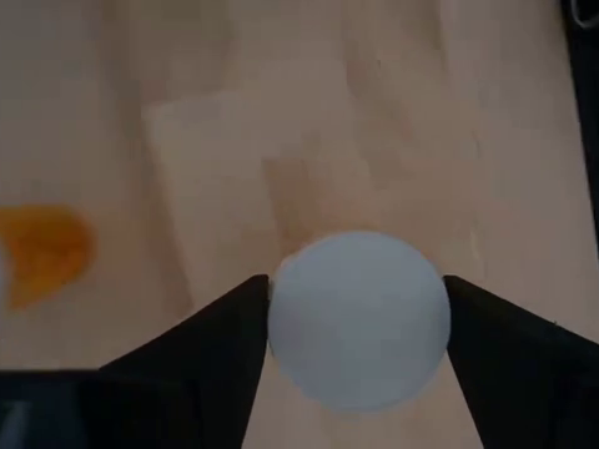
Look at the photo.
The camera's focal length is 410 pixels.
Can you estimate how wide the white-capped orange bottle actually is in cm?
~4.3 cm.
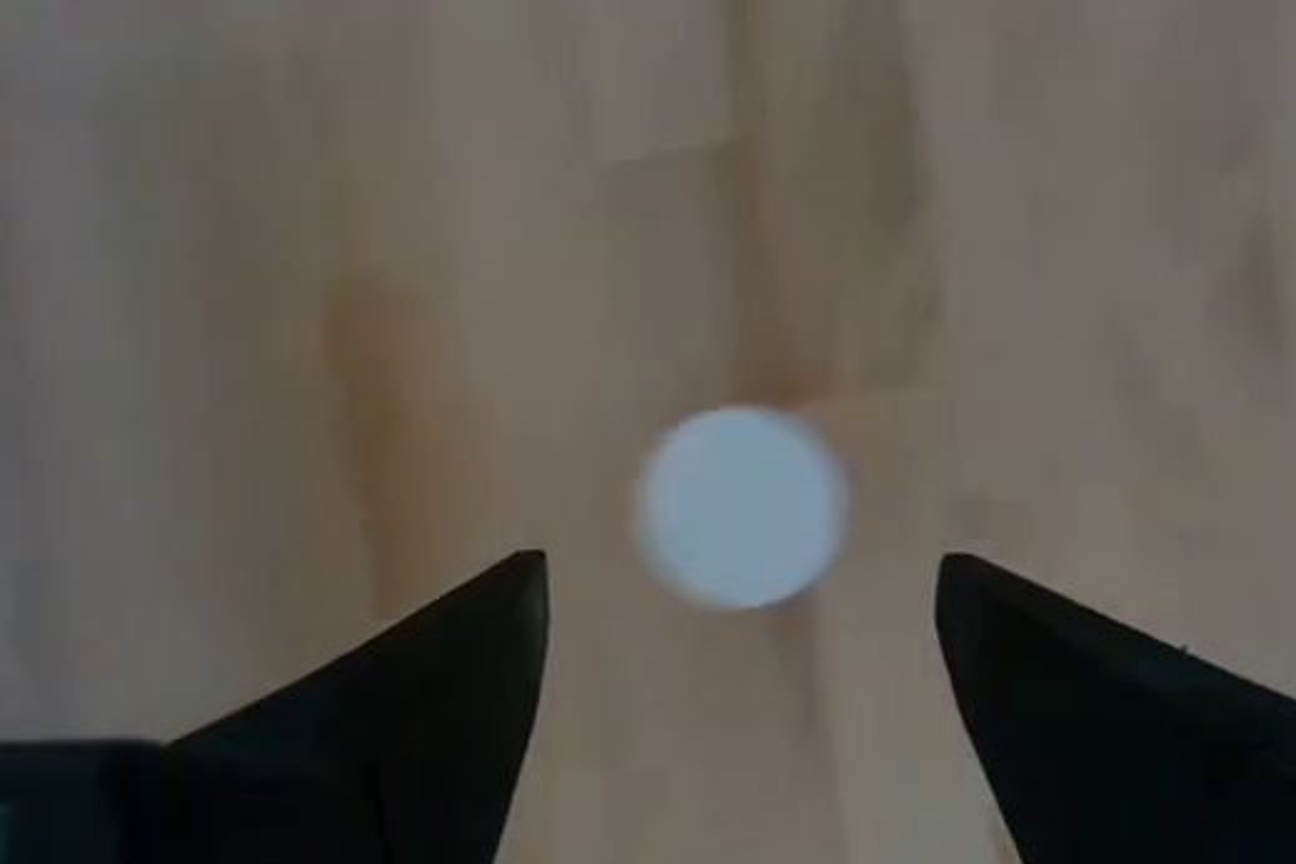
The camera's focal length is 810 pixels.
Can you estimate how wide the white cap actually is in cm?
~4.6 cm.
